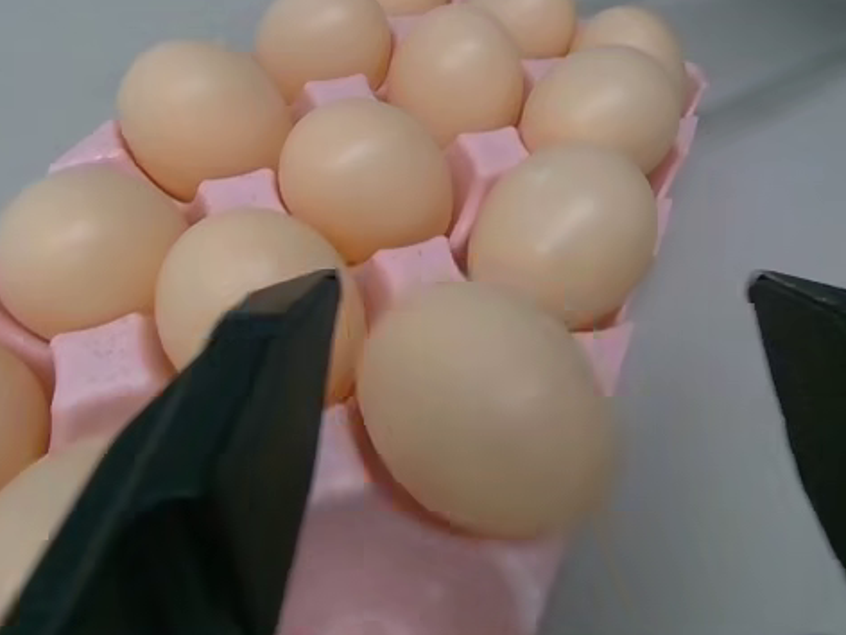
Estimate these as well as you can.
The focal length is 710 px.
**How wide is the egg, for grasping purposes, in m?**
0.048 metres.

